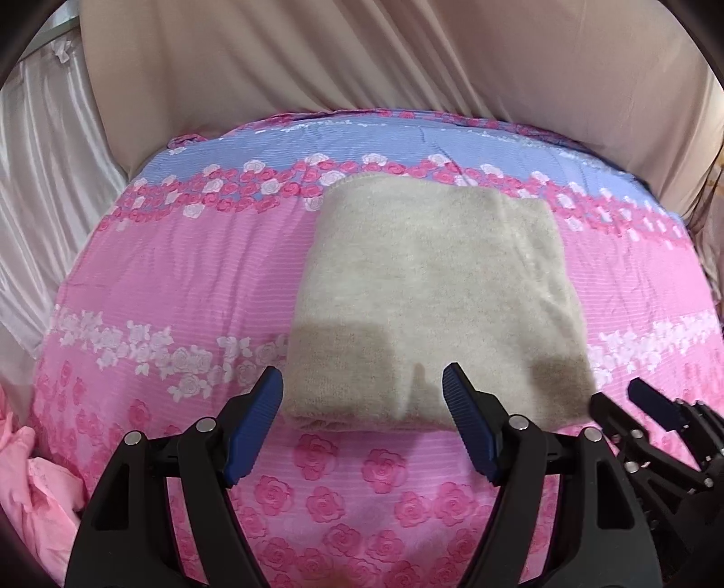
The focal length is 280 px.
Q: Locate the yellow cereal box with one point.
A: Yellow cereal box not visible
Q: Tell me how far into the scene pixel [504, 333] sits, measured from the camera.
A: About 0.193 m
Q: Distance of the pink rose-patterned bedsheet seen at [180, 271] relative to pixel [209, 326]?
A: About 0.094 m
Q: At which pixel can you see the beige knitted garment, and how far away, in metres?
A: [434, 294], 0.210 m
